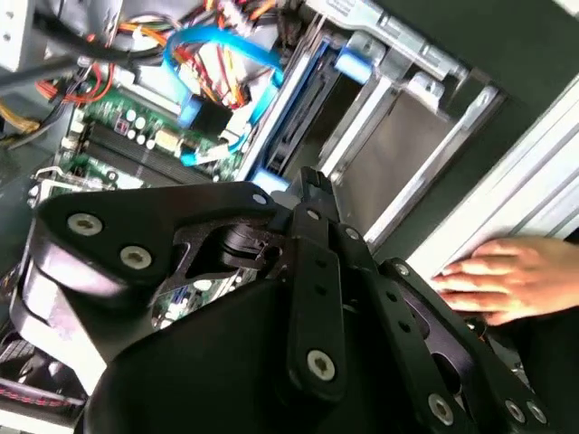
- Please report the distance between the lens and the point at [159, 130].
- About 32.2 centimetres
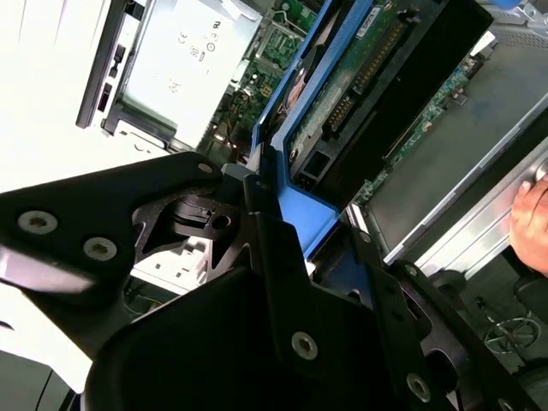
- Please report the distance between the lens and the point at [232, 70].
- About 28.0 centimetres
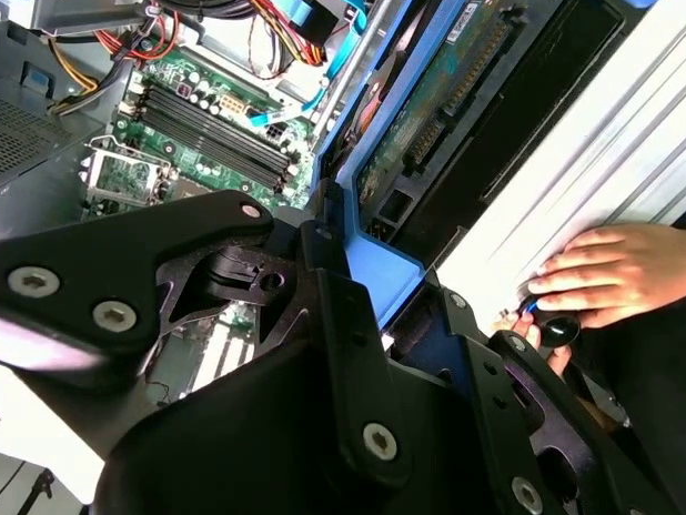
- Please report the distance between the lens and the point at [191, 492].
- About 5.4 centimetres
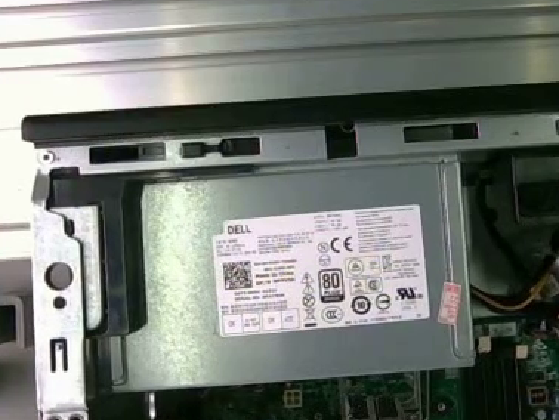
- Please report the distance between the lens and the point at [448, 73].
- About 37.1 centimetres
